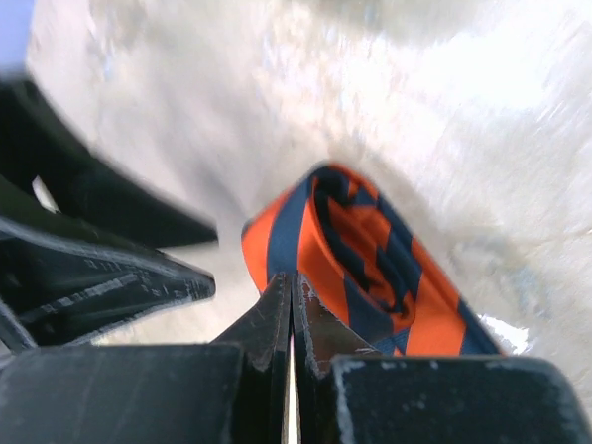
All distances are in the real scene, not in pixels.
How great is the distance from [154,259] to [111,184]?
4.8cm

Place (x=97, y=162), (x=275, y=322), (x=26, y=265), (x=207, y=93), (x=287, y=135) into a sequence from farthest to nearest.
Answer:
1. (x=207, y=93)
2. (x=287, y=135)
3. (x=97, y=162)
4. (x=26, y=265)
5. (x=275, y=322)

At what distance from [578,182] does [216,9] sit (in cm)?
22.1

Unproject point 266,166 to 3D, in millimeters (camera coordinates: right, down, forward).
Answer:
(-18, -34, 237)

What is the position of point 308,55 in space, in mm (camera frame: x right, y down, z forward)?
(7, -90, 211)

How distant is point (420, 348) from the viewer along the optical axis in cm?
17.2

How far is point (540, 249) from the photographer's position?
0.156 m

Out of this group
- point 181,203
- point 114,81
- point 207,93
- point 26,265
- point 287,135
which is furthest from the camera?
point 114,81

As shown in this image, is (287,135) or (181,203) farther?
(181,203)

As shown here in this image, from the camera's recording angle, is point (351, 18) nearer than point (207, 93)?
Yes

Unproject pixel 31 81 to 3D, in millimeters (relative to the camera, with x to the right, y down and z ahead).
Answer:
(-121, -64, 177)

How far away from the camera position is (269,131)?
23.3 cm

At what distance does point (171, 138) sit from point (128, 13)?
10.8 centimetres

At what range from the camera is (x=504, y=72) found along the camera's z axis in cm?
15.7

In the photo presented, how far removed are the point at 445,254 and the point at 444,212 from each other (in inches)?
0.75

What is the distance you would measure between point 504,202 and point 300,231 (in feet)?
0.281

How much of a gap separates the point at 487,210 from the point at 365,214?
0.174 feet

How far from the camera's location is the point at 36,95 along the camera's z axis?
0.176 meters

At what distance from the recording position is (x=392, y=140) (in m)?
0.188

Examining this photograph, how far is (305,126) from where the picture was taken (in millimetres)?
217

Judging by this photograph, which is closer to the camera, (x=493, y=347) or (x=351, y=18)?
(x=493, y=347)

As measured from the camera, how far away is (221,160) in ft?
0.851

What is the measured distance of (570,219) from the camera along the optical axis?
14.9 cm
